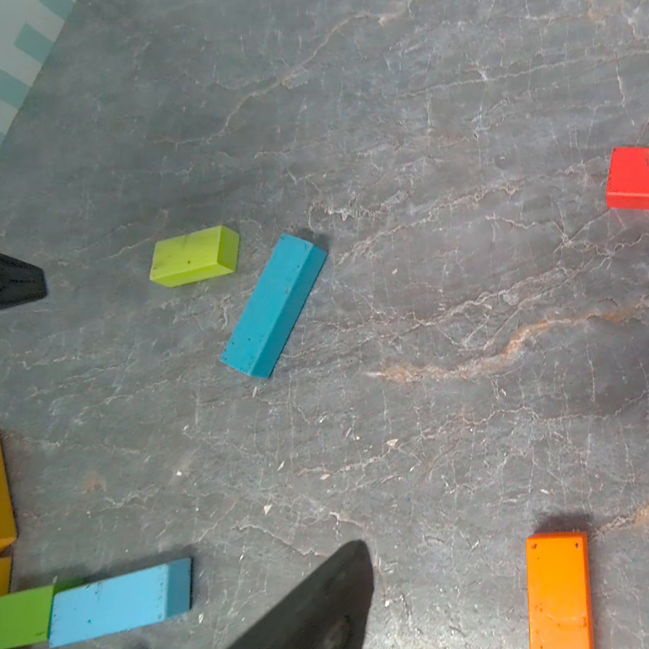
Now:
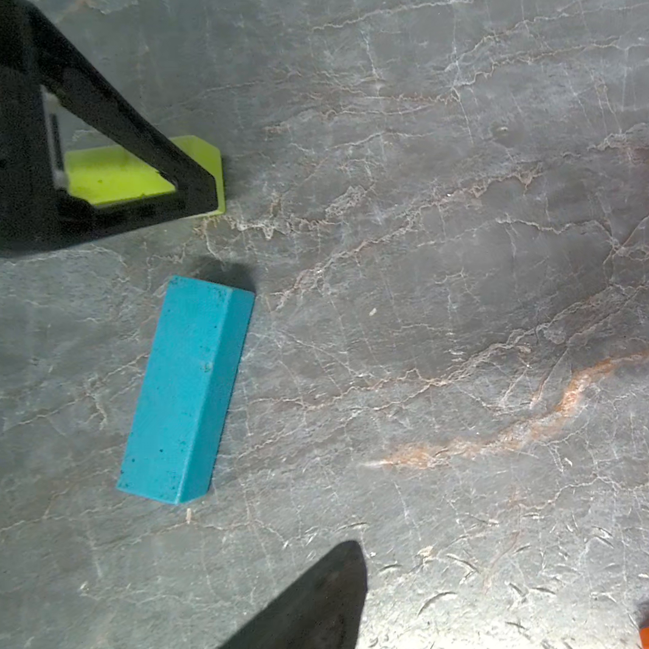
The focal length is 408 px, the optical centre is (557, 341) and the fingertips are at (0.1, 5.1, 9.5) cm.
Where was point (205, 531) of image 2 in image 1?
[261, 403]
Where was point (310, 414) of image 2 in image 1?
[341, 334]
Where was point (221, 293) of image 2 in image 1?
[306, 246]
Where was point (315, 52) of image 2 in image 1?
[397, 109]
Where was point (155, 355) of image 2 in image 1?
[261, 281]
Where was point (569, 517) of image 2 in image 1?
[496, 434]
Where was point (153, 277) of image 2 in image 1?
[274, 239]
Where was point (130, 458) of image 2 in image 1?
[231, 342]
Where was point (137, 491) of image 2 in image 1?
[229, 363]
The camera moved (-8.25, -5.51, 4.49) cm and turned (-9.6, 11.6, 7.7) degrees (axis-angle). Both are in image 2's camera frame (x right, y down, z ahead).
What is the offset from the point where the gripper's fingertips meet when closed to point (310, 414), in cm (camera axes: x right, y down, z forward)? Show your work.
In image 1: (341, 334)
Lens distortion: small
Corrected for the turn = (341, 334) rotated by (9.6, -11.6, -7.7) degrees = (213, 299)
Disparity in y = 299 - 414 = -115 px
Pixels from centre = 299 - 341 = -42 px
Depth = (focal length × move down - pixels from centre × move ahead) / disparity = (408 × (-5.51) - (-42) × 4.49) / (-115) = (-2248.08 - (-188.58)) / (-115) = -2059.5 / (-115) = 17.9 cm
Right of the camera ≈ -10.9 cm
Down from the camera ≈ 3.0 cm
Offset = (right, down, depth) - fingertips = (-10.9, 3.0, 17.9) - (0.1, 5.1, 9.5) = (-11.0, -2.1, 8.4) cm
Is that point where the fingertips would close? no
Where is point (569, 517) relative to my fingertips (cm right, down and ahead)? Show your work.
In image 1: (496, 434)
Lens distortion: small
Corrected for the turn = (496, 434) rotated by (9.6, -11.6, -7.7) degrees = (420, 380)
Disparity in x = 420 - 569 = -149 px
Pixels from centre = 420 - 557 = -137 px
Depth = (focal length × move right - pixels from centre × move ahead) / disparity = (408 × (-8.25) - (-137) × 4.49) / (-149) = (-3366 - (-615.13)) / (-149) = -2750.87 / (-149) = 18.5 cm
Right of the camera ≈ 0.5 cm
Down from the camera ≈ 7.4 cm
Offset = (right, down, depth) - fingertips = (0.5, 7.4, 18.5) - (0.1, 5.1, 9.5) = (0.4, 2.3, 9.0) cm
Is that point where the fingertips would close? no
